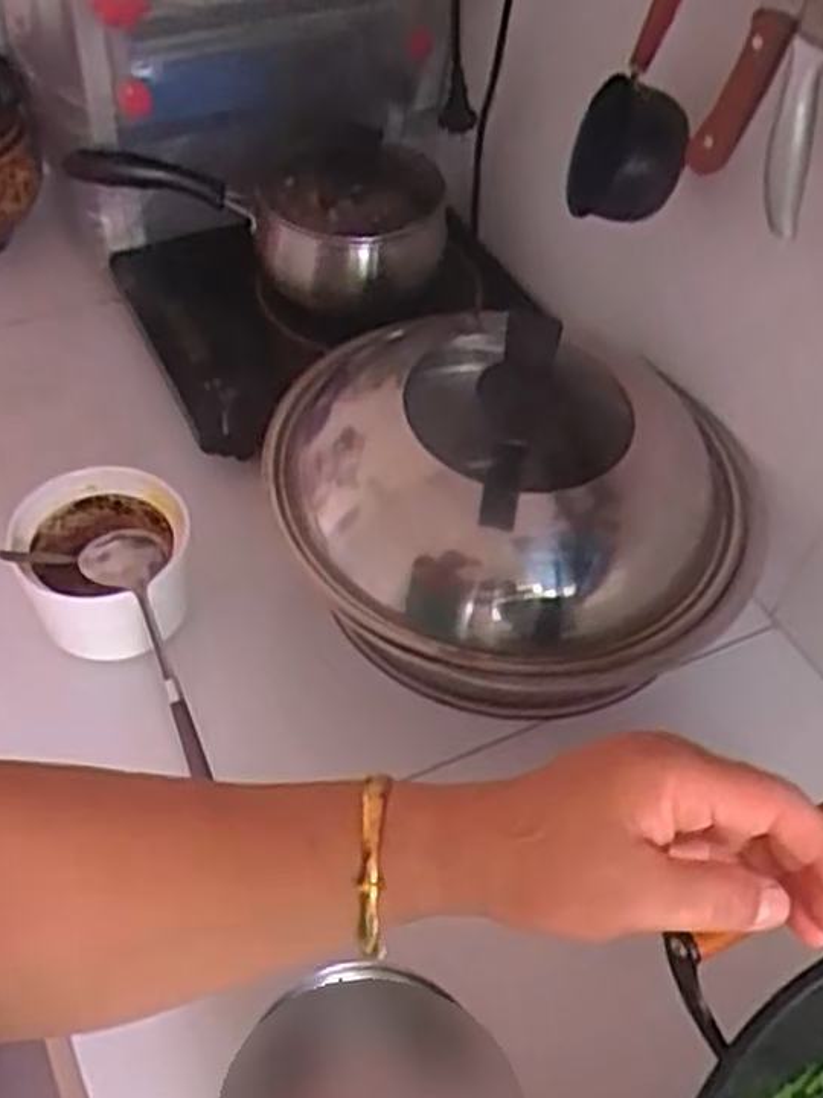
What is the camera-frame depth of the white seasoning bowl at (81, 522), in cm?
79.8
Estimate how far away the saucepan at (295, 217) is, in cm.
103.0
